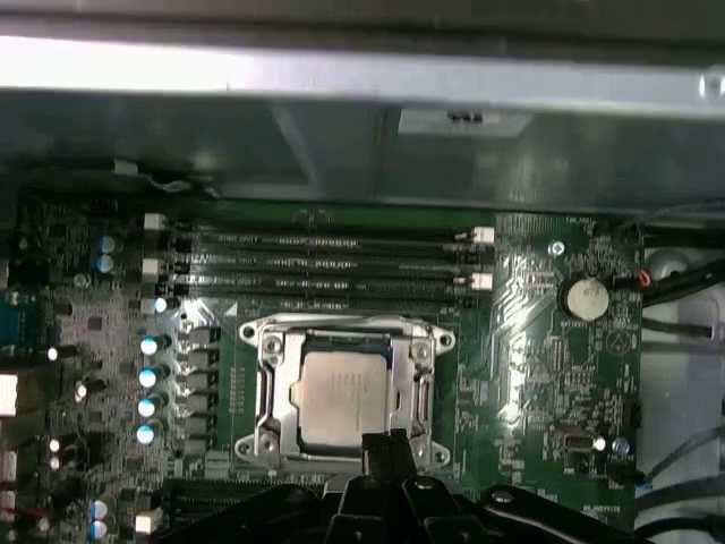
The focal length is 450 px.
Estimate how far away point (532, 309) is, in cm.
21.7
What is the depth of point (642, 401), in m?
0.230
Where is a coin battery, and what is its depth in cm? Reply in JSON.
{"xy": [586, 298], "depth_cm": 21.1}
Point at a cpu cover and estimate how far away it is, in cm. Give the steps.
Pixel: (271, 391)
Edge pixels: (257, 390), (433, 395)
Size in the image = √((433 - 257)² + (395 - 390)²) = 176 px
Actual size ≈ 8.3 cm
Depth = focal length · actual size / size in the image = 450 · 8.3 / 176 = 21.2 cm
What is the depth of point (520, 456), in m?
0.216
